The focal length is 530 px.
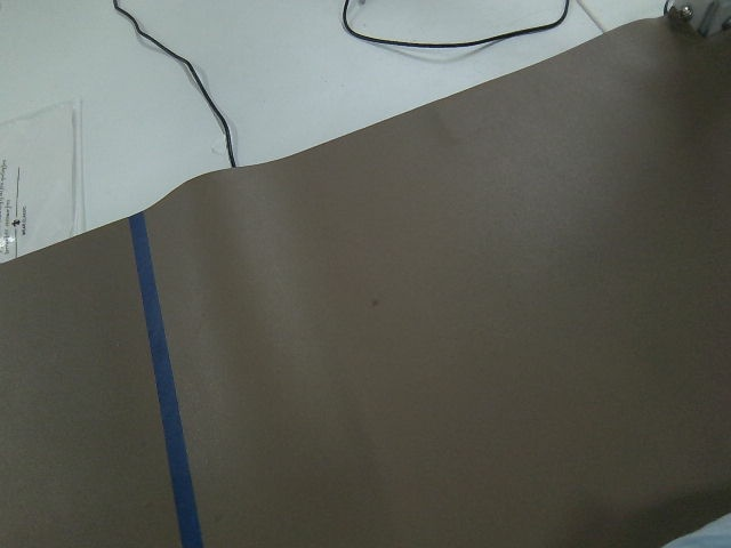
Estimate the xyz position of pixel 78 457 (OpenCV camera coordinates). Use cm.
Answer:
(-14.9, 9.4, 27.5)

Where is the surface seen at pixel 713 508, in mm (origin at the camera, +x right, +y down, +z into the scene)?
(148, 99, 225)

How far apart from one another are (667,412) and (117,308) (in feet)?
0.967

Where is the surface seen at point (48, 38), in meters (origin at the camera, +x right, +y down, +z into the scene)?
(-0.358, -0.269, 0.595)

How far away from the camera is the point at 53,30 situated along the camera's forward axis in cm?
60.0

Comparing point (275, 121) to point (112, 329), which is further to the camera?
point (275, 121)

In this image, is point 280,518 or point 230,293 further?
point 230,293

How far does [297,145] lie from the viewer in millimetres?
480

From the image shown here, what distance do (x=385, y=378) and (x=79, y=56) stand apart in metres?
0.530

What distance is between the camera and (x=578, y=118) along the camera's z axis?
0.320 metres

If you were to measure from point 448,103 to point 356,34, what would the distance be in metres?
0.237

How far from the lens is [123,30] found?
0.583 m

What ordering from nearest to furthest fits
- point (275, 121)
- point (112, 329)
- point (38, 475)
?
point (38, 475)
point (112, 329)
point (275, 121)

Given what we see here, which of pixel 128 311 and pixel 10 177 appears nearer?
pixel 128 311

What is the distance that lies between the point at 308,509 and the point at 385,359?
80 mm

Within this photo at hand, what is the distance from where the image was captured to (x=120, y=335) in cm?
30.2

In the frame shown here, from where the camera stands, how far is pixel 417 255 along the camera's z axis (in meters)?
0.297

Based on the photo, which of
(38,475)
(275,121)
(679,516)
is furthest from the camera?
(275,121)

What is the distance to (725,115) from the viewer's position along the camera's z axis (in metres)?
0.307

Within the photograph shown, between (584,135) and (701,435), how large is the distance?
17.5 cm

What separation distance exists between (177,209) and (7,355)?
0.421 feet

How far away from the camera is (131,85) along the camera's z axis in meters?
0.543

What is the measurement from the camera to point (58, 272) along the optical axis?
12.83 inches
